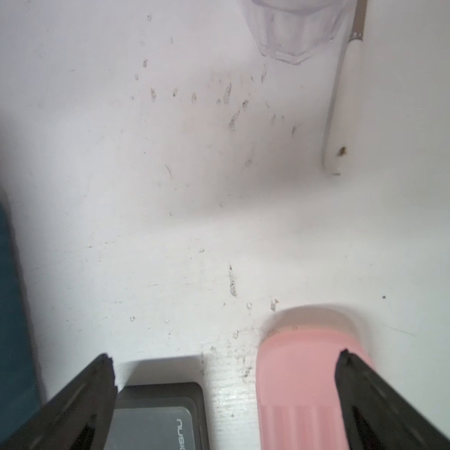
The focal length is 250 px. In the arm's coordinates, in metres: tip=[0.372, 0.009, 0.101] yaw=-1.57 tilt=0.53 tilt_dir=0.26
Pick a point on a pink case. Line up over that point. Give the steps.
Pink case: at (297, 394)
Going straight down, the gripper lands at: (244, 304)
Gap right in the image: about 0.035 m
Gap up in the image: about -0.047 m
Image right, in the arm's axes = (cos(yaw), sin(yaw)) = (cos(-1.57), sin(-1.57)) = (0.001, -1.000)
Image up, in the arm's axes = (-sin(yaw), cos(yaw)) = (1.000, 0.001)
Move = gap right * image right + gap up * image up = 0.035 * (0.001, -1.000) + (-0.047) * (1.000, 0.001) = (-0.047, -0.035) m
New position = tip + move = (0.372, 0.009) + (-0.047, -0.035) = (0.325, -0.026) m
Distance to move = sqrt((-0.047)^2 + (-0.035)^2) = 0.059 m
Lined up already (within 0.02 m)? 0.059 >= 0.02, so no
